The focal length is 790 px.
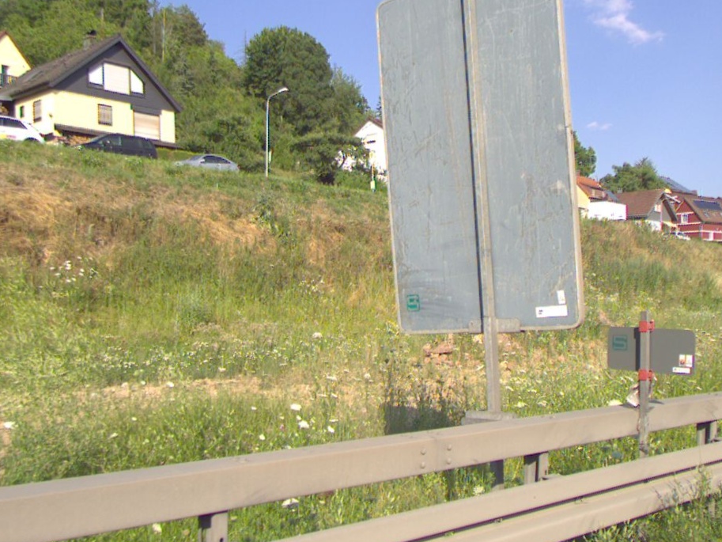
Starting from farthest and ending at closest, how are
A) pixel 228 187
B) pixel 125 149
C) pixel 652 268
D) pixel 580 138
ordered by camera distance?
pixel 652 268 > pixel 125 149 > pixel 228 187 > pixel 580 138

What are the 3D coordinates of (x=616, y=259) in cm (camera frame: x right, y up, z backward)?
(1269, 51, -3951)

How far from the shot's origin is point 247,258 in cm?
2397

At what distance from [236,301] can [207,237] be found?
408 centimetres

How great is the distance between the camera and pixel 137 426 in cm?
595

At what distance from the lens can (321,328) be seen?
25.7ft

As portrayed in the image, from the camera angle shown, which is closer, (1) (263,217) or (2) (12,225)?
(2) (12,225)

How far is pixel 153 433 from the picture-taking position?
6.01 metres

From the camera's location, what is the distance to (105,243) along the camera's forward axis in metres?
22.6

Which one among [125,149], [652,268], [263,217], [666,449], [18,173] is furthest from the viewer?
[652,268]

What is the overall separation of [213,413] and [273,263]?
17081 mm

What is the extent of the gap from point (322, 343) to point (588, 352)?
12693 millimetres

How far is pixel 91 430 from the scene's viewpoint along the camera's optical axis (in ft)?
17.7

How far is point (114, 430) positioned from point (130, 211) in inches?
759

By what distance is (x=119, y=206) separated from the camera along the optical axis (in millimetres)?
24593

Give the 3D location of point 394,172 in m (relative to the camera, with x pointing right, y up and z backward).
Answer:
(0.20, 0.59, -4.96)

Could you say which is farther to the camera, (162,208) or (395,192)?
(162,208)

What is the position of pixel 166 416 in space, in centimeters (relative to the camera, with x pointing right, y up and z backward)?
(-152, -109, -605)

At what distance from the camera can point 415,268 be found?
4.88 meters

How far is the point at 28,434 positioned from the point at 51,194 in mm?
19122

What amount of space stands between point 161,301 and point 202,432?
14.0 m

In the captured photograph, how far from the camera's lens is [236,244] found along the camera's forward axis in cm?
2618

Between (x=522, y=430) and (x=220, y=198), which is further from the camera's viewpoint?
(x=220, y=198)
